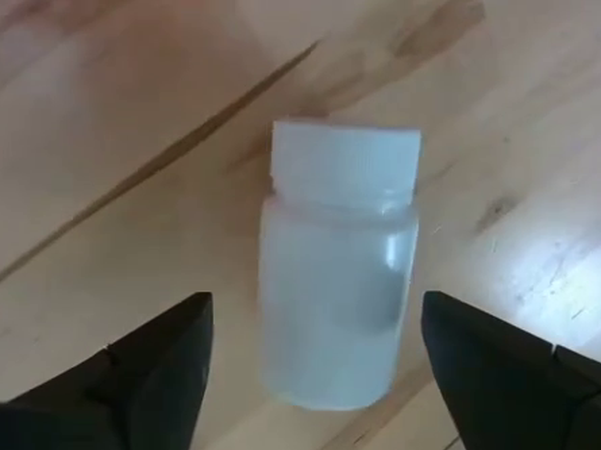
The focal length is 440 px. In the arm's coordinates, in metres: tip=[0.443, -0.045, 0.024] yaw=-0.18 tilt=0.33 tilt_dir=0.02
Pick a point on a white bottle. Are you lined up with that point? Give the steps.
White bottle: pixel (338, 270)
Where the gripper would land: (328, 315)
Gap right in the image ≈ 0.001 m
Gap up in the image ≈ 0.013 m
Image right, in the arm's axes = (cos(yaw), sin(yaw)) = (cos(-0.18), sin(-0.18)) = (0.984, -0.179)
Image up, in the arm's axes = (-sin(yaw), cos(yaw)) = (0.179, 0.984)
Move = gap right × image right + gap up × image up = 0.001 × (0.984, -0.179) + 0.013 × (0.179, 0.984) = (0.003, 0.013) m
Target = tip + move = (0.443, -0.045) + (0.003, 0.013) = (0.446, -0.032) m
Length of the move = √(0.003² + 0.013²) = 0.013 m
Lined up (within 0.02 m)? 0.013 < 0.02, so yes
